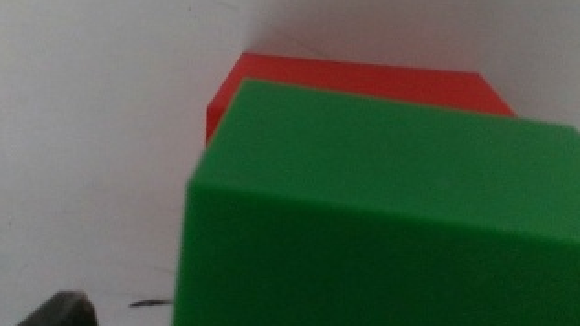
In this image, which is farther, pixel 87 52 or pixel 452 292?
pixel 87 52

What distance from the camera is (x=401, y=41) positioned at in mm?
163

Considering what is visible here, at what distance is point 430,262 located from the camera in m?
0.07

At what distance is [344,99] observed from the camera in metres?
0.11

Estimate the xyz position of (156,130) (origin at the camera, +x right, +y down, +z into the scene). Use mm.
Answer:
(-27, -7, 170)

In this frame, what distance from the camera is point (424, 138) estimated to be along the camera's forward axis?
9.7 cm

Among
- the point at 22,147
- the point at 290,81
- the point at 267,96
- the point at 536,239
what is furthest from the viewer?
the point at 22,147

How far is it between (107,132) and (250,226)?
105 mm

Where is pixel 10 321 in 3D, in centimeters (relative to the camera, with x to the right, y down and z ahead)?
(-6.1, 3.5, 18.3)

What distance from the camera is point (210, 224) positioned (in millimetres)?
71

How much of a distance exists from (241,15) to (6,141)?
56 millimetres

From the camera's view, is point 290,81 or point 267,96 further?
point 290,81

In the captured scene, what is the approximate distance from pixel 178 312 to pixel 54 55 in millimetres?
106

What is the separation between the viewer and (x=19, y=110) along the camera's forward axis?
0.557 ft

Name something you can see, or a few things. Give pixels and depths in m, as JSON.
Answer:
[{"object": "green cube", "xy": [434, 292], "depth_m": 0.072}, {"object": "red cube", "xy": [397, 83], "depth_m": 0.156}]

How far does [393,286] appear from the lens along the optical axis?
7.2cm

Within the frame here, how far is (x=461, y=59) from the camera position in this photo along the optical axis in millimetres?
163
